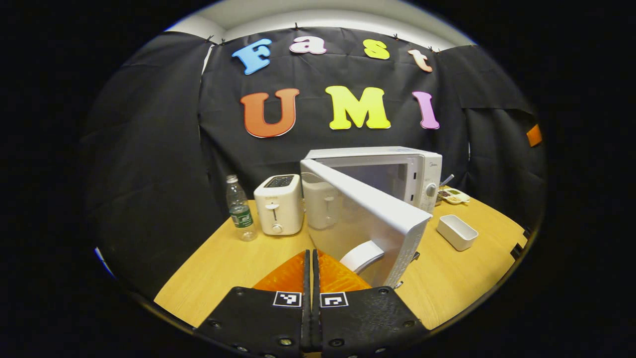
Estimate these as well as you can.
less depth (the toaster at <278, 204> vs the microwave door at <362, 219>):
The microwave door
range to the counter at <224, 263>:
29 cm
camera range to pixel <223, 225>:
48 cm
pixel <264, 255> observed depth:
34 cm
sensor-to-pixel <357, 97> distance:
73 cm
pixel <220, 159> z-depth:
71 cm
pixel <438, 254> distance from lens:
26 cm
